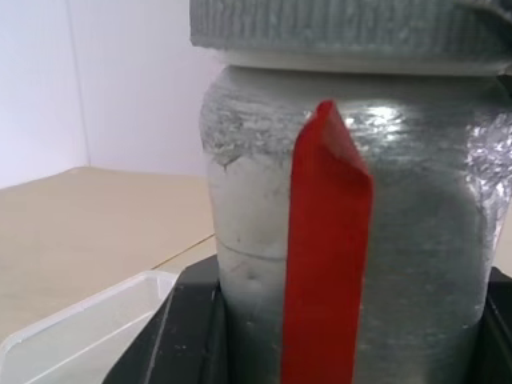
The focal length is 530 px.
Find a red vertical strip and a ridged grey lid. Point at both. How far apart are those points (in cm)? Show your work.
Red vertical strip: pixel (331, 182), depth ≈ 5.9 cm
Ridged grey lid: pixel (331, 12), depth ≈ 5.7 cm
Offset across the image ≈ 1.8 cm
Depth offset = 5.9 - 5.7 = 0.2 cm
Straight-line distance = √(offset across the image² + depth offset²) = √(1.8² + 0.2²) = 1.8 cm
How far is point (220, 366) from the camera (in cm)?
7.0
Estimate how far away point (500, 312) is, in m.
0.07
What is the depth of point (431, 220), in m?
0.06
